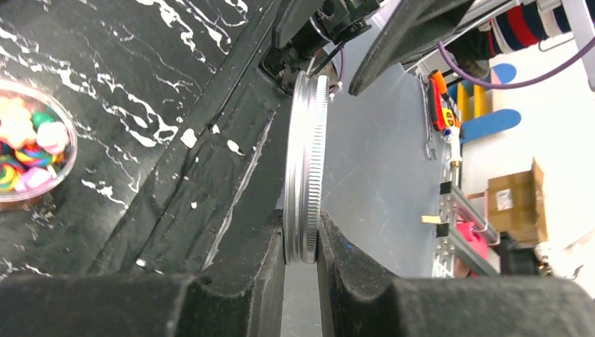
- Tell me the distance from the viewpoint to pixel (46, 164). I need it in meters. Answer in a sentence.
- Along the camera's viewing axis, pixel (46, 164) is 0.252 m out.
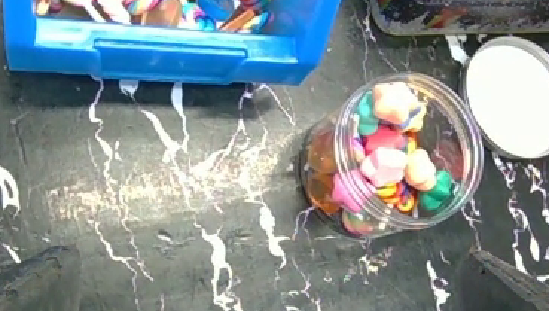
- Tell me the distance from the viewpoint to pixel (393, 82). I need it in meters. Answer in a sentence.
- Along the camera's viewing axis, pixel (393, 82) is 0.338 m out.
